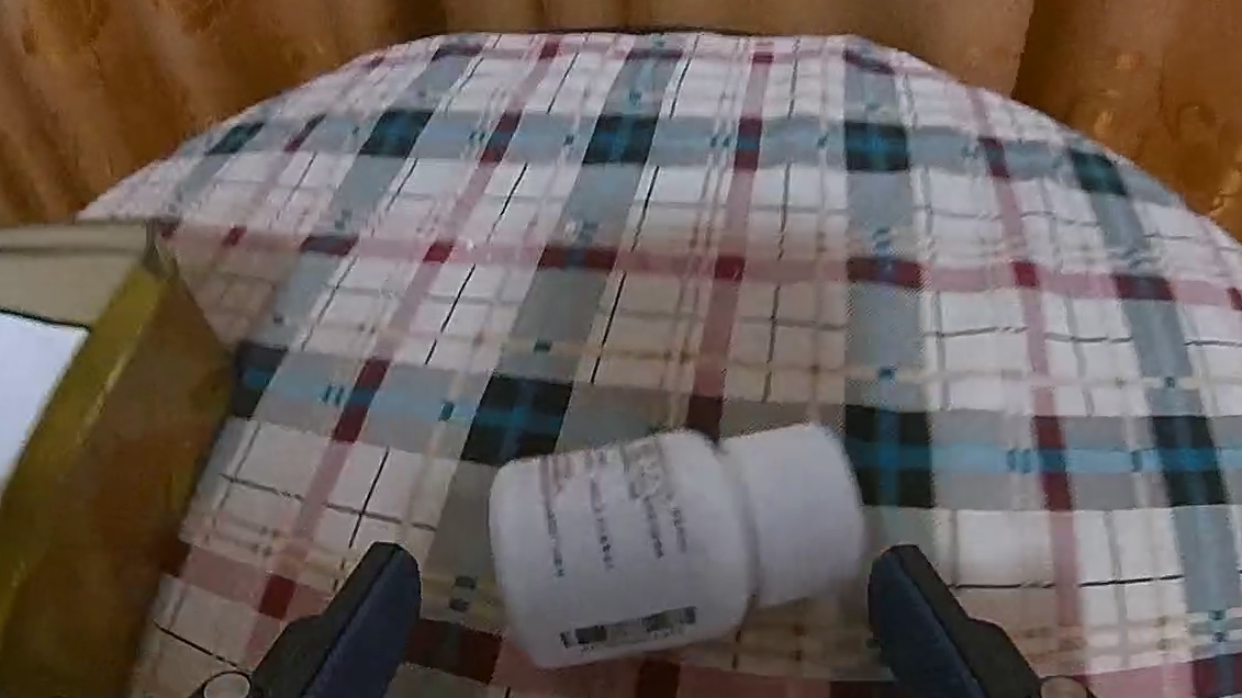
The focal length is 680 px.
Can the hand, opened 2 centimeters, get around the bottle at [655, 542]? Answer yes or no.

No.

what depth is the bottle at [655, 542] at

Approximately 3.7 inches.

